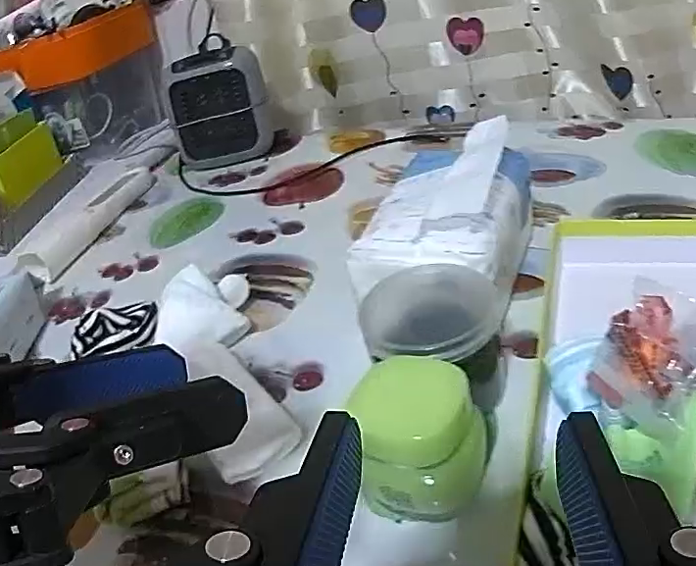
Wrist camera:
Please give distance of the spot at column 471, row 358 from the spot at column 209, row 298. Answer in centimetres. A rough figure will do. 19 cm
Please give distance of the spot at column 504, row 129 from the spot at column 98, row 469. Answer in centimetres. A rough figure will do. 34 cm
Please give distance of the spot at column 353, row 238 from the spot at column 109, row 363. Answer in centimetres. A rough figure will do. 32 cm
